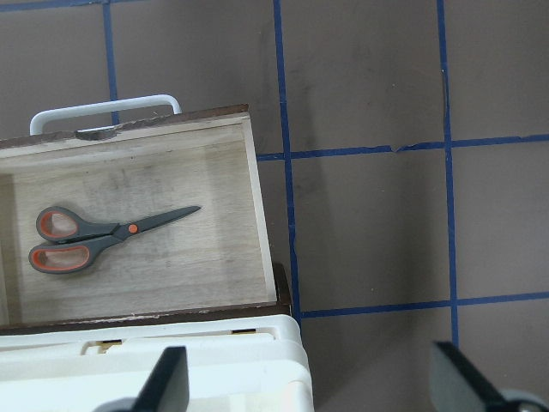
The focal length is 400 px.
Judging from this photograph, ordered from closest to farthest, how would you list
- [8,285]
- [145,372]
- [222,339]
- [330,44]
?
1. [145,372]
2. [222,339]
3. [8,285]
4. [330,44]

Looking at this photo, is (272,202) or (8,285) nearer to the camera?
(8,285)

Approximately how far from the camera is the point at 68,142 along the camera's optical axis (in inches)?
16.39

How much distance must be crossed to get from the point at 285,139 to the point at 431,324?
35.6 cm

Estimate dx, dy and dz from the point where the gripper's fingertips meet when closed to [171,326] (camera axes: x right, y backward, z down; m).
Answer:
(-0.112, -0.211, 0.055)

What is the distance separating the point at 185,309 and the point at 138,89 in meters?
0.322

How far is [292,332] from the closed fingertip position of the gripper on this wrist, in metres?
0.196

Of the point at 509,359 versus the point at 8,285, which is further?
the point at 509,359

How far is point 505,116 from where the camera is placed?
23.12 inches

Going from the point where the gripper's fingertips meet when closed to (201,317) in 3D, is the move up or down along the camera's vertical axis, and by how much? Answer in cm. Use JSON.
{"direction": "down", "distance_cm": 4.9}

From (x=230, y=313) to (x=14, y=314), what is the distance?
27.6cm

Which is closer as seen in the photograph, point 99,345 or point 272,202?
point 99,345

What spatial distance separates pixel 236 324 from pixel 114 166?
0.241 m

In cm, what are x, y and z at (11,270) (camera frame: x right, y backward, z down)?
(-31.3, -46.1, 7.9)

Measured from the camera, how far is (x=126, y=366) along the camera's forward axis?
293mm

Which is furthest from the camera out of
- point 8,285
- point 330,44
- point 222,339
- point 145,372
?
point 330,44

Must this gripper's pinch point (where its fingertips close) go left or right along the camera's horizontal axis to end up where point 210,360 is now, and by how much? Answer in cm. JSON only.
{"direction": "left", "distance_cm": 6.2}

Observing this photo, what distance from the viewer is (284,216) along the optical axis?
23.09 inches

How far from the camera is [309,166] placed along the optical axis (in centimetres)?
58.3

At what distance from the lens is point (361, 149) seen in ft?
1.916

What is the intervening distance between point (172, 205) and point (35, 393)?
231mm

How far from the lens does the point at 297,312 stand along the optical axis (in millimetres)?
594

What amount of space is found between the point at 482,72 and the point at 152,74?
483 mm

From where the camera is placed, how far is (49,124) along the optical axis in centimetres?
57.1

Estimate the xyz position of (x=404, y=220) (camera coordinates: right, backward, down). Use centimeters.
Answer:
(18.6, -59.1, 2.5)

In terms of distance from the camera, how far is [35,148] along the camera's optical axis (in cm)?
41.9

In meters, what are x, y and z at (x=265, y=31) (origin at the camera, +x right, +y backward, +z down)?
(-0.020, -0.571, -0.248)
